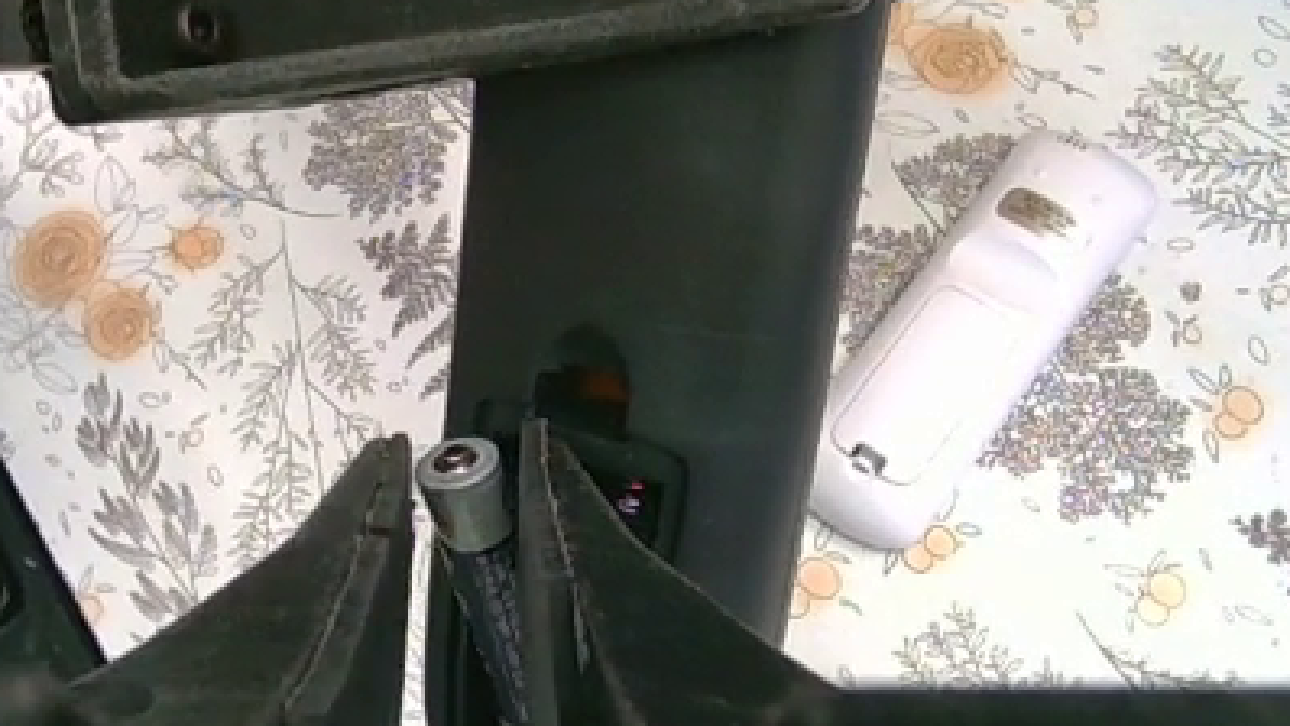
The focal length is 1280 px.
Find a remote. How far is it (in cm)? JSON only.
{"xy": [964, 345], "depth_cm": 36.9}
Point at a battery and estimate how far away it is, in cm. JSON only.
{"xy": [465, 468], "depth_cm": 13.6}
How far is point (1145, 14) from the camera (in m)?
0.418
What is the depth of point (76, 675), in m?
0.419
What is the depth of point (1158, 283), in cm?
38.5
